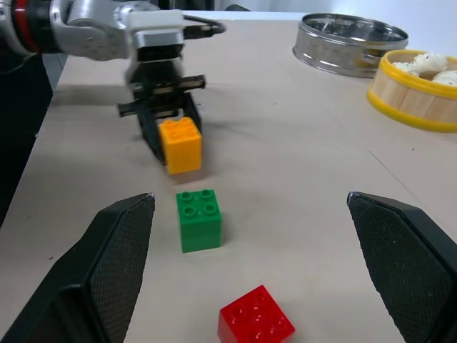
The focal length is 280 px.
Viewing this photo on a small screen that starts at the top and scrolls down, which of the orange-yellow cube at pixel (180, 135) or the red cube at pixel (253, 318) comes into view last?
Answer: the red cube
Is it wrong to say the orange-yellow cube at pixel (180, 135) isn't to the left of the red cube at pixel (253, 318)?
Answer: yes
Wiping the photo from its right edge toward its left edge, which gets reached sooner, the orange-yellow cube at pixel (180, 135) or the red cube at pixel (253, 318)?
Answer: the red cube
